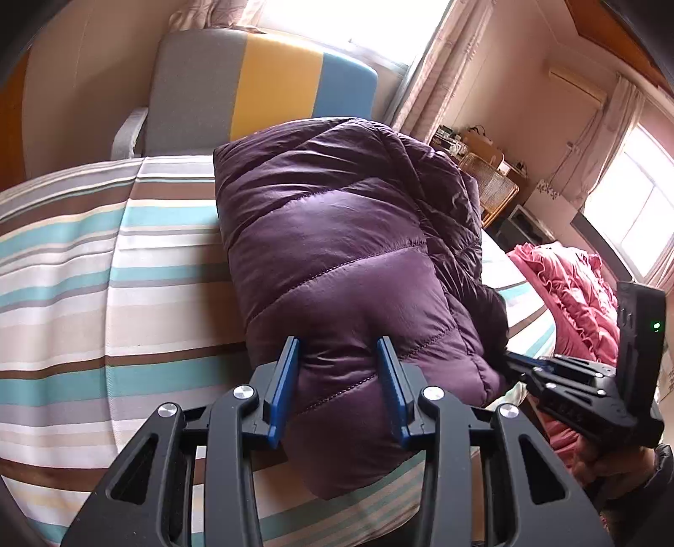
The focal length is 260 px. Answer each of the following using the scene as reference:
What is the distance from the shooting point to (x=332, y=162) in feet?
0.61

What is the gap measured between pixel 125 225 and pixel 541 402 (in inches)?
15.58

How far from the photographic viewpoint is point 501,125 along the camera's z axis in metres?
1.89

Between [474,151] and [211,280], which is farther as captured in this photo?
[474,151]

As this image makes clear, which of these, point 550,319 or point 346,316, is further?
point 550,319

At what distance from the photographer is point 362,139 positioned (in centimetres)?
19.4

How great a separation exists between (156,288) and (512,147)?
10.448 feet

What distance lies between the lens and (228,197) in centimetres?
18.0

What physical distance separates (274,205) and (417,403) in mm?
145

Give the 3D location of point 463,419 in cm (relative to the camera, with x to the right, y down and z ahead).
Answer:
(3.7, 4.0, 6.1)

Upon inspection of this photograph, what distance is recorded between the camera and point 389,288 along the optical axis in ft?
0.47

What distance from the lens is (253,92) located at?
2.635 feet

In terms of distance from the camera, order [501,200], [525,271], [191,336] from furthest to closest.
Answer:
[501,200]
[525,271]
[191,336]

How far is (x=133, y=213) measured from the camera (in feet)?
0.69

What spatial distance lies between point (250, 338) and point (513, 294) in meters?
0.51

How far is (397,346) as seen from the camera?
133mm

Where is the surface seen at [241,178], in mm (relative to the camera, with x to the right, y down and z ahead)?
(-74, -80, 182)

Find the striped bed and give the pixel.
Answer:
(84, 269)
